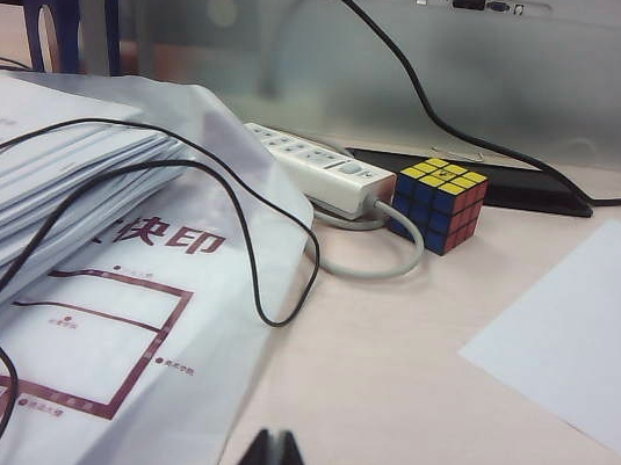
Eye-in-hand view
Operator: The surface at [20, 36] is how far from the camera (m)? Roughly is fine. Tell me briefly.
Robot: Around 0.92 meters.
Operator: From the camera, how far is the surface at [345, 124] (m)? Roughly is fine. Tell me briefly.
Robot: Approximately 0.66 meters.
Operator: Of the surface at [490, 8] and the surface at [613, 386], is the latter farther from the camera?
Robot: No
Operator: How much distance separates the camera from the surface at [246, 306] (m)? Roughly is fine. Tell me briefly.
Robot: 0.33 meters, roughly.
